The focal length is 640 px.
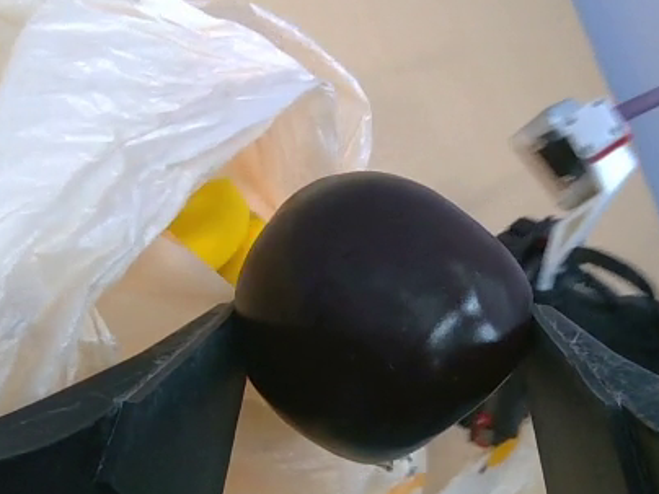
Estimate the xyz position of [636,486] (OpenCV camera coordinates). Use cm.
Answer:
(3.7, 2.9, 7.3)

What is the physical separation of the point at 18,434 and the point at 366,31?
1.381 ft

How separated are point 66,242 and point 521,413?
0.207 metres

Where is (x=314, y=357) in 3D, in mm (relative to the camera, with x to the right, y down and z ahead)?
(-3, 21, 123)

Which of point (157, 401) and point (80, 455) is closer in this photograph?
point (80, 455)

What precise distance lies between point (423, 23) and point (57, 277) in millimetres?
411

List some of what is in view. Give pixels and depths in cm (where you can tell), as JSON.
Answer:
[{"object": "bag", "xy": [131, 108]}, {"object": "round fruit", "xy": [382, 312], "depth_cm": 12.0}]

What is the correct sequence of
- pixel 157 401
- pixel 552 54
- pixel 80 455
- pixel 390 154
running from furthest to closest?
pixel 552 54
pixel 390 154
pixel 157 401
pixel 80 455

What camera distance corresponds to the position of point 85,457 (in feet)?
0.258

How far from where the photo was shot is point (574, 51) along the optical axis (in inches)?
24.87

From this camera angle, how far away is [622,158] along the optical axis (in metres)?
0.247

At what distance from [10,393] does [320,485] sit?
81mm

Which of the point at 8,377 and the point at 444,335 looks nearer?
the point at 444,335

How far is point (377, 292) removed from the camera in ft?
0.396

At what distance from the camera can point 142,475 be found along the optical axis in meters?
0.094

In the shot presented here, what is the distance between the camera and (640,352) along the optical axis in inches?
9.07

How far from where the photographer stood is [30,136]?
0.160 m

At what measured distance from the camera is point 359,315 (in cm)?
12.0
